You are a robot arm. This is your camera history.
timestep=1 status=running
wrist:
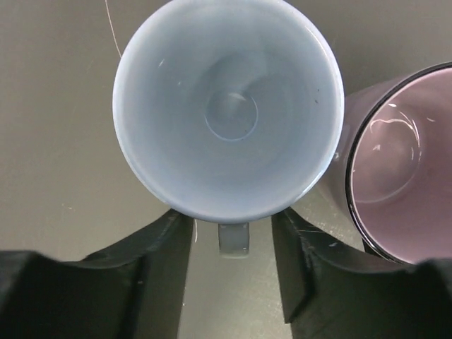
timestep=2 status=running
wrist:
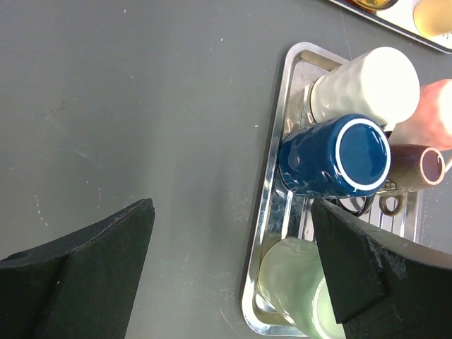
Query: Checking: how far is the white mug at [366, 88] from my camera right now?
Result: approx. 277 mm
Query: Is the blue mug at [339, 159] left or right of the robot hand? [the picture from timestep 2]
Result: right
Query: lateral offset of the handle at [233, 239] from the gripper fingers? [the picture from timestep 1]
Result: right 1 mm
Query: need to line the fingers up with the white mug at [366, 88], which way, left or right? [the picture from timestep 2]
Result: right
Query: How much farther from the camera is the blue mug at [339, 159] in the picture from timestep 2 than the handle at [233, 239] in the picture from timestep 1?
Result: 131 mm
